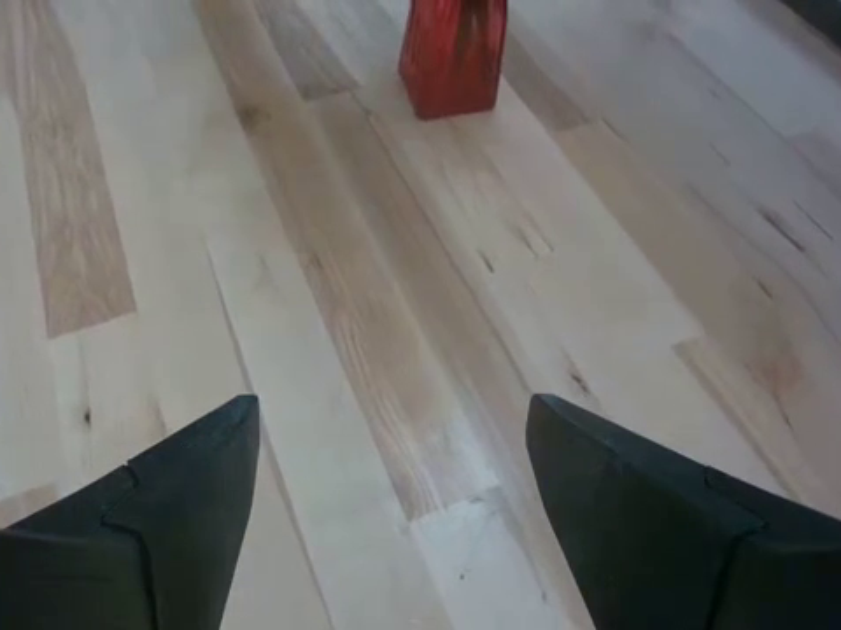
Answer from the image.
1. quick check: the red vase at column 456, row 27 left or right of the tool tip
right
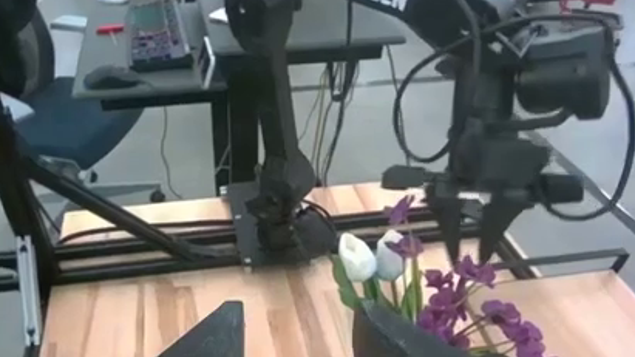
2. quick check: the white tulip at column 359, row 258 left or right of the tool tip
right
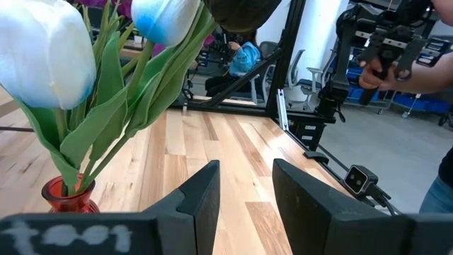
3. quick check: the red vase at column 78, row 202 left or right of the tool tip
left
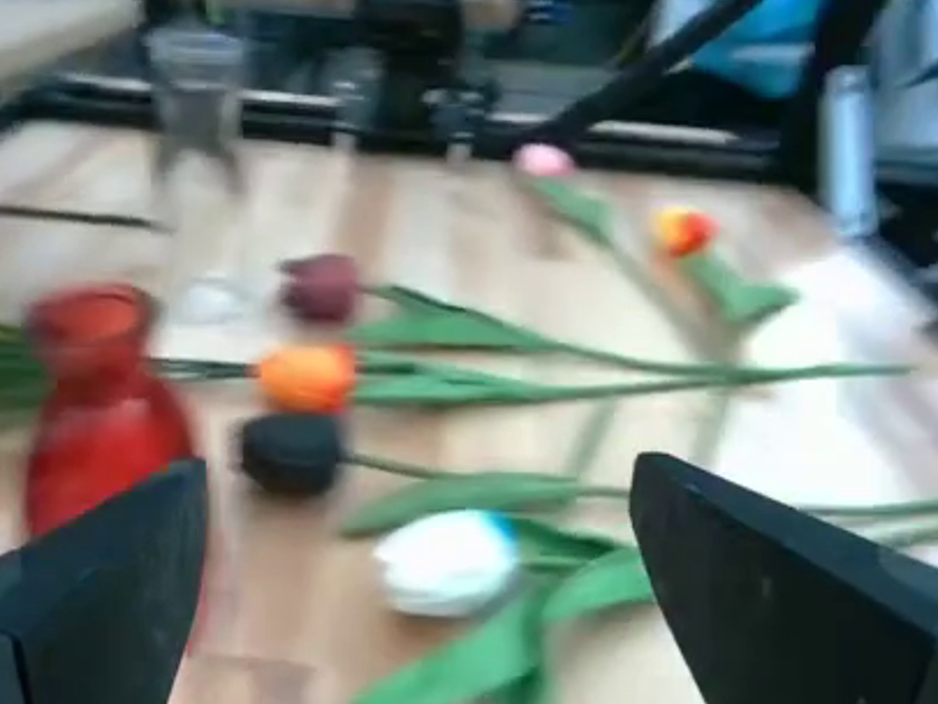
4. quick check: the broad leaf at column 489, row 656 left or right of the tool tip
right
